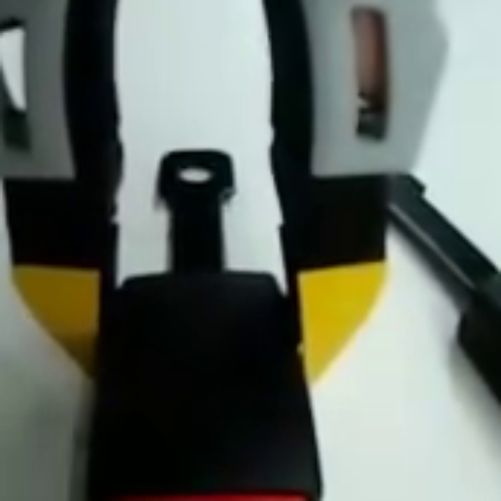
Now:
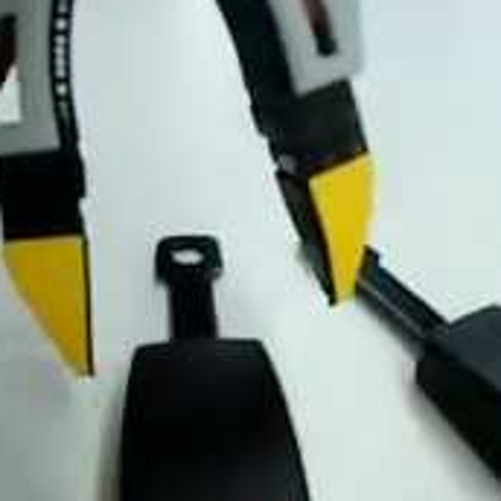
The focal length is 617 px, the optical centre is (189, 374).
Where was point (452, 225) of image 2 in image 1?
out of view
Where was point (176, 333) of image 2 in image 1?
[175, 265]
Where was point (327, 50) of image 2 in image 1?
moved
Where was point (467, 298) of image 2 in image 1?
out of view
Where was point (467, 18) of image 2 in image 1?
out of view
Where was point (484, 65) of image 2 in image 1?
out of view
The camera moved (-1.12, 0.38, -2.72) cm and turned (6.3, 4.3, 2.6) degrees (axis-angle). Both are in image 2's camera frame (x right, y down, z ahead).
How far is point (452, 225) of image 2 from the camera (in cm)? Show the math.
Same point in image 1: out of view, so can't triangulate
Estimated depth ≈ 28.7 cm
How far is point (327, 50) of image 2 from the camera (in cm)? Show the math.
Same point in image 1: it moved, so can't triangulate
Estimated depth ≈ 13.5 cm
